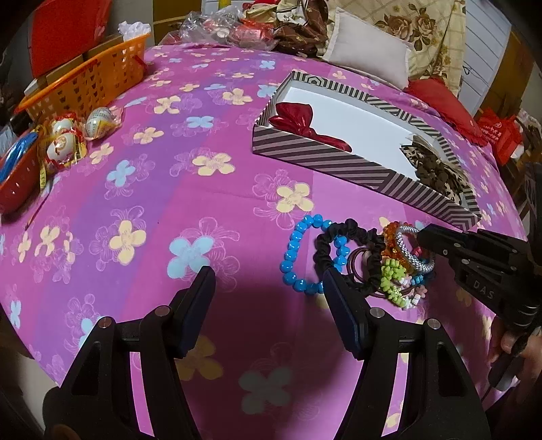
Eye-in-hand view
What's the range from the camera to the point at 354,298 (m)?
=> 0.085 m
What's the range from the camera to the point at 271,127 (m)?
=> 0.235 m
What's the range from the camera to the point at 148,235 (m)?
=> 0.157 m
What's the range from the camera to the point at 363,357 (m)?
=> 0.061 m
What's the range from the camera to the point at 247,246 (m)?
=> 0.163 m
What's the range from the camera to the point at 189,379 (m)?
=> 0.103 m
